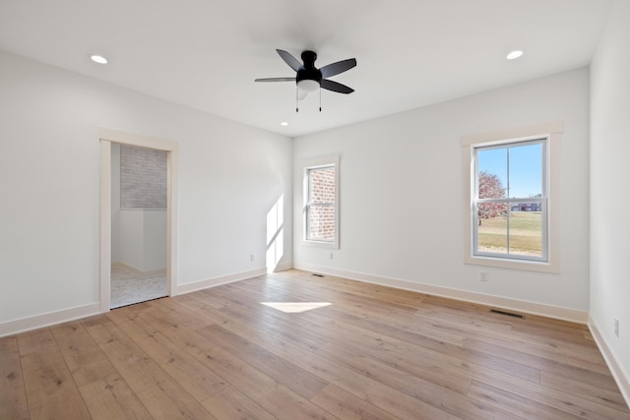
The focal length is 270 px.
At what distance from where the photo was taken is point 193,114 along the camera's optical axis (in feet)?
13.6

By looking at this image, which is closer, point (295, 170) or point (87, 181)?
point (87, 181)

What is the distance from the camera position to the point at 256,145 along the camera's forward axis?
5.08m

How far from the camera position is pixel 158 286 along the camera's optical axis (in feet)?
14.4

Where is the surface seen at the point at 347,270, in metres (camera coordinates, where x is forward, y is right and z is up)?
(4.92, 0.61, -1.13)

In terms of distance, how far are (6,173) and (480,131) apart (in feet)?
17.8

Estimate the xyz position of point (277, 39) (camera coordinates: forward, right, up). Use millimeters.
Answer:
(2473, -351, 1579)

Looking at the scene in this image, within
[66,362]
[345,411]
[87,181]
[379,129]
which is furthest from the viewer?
[379,129]

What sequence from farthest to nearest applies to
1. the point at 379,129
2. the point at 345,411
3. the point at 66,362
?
the point at 379,129, the point at 66,362, the point at 345,411

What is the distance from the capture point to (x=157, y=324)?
9.70ft

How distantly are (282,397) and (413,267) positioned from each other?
2944 millimetres

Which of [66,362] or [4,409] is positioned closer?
[4,409]

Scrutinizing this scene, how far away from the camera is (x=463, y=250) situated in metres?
3.69

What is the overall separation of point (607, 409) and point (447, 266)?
7.15ft

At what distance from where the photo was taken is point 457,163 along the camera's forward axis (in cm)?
375

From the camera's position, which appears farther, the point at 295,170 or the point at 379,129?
the point at 295,170

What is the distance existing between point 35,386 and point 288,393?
1.83m

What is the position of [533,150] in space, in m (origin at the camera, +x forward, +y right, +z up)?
(3.34, 2.73, 0.75)

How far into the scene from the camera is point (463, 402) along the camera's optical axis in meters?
1.74

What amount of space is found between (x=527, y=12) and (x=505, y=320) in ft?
9.88

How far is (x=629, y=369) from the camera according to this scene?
1774 mm

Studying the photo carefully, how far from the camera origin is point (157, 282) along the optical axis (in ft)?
15.1

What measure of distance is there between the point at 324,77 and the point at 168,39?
1.49 meters
